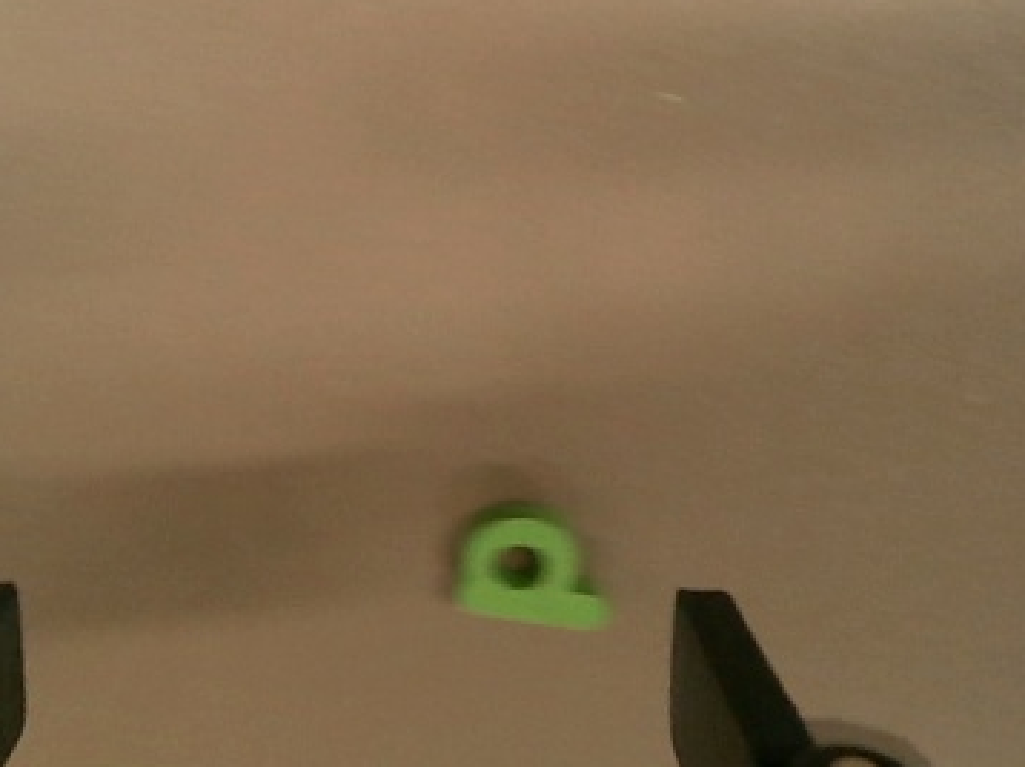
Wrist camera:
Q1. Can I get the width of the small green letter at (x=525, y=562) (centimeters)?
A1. I'd put it at 2.7 centimeters.

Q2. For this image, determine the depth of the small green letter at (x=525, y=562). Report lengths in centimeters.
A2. It's roughly 24.5 centimeters from the lens.

